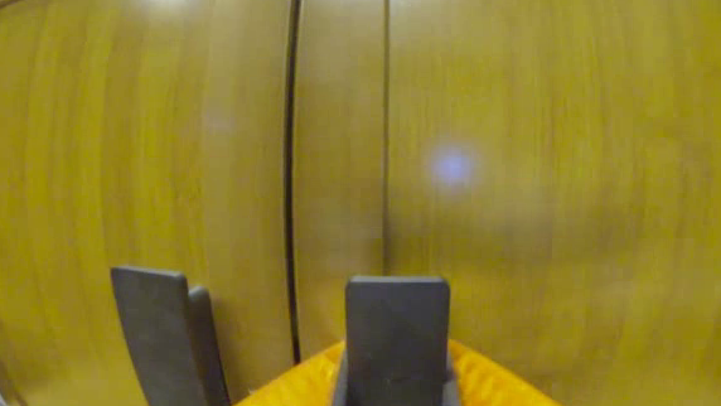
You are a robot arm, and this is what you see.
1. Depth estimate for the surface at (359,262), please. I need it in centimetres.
~14.6 cm
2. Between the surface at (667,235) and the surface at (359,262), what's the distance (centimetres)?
~12.6 cm
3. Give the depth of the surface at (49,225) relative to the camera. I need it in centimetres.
~16.4 cm
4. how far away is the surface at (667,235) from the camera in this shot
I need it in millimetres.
~131 mm
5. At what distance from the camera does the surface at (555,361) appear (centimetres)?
~14.3 cm
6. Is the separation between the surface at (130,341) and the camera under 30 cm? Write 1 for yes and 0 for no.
1
